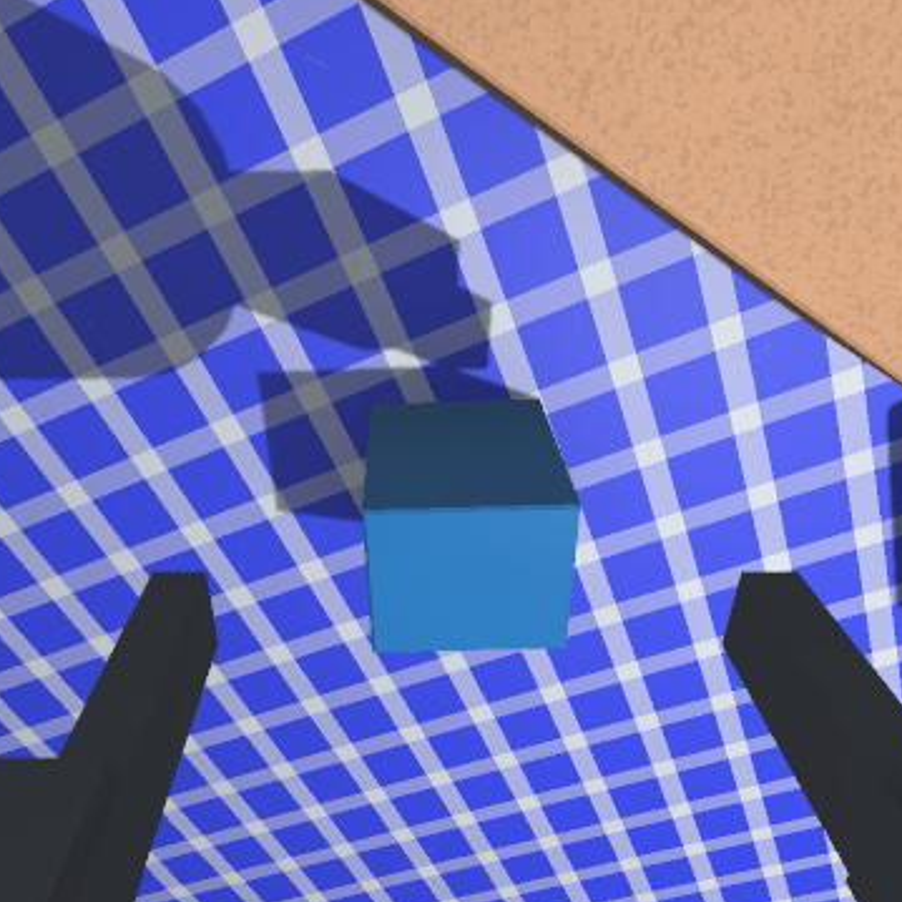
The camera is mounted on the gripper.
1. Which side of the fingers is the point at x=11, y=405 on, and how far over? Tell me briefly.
Looks like 11.7 cm to the left.
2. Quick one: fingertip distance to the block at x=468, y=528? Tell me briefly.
Something like 3.3 cm.
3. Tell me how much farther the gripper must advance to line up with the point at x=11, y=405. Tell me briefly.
Still 8.7 cm.
